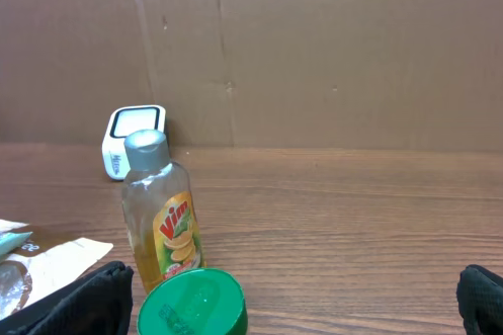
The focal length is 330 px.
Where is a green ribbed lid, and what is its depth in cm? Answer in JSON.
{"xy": [193, 309], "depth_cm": 20.7}
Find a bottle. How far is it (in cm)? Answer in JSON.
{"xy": [157, 195], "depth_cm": 26.2}
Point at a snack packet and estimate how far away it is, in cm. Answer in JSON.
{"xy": [45, 265], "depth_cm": 34.9}
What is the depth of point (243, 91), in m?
0.60
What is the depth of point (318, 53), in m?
0.56
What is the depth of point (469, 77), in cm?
55.5
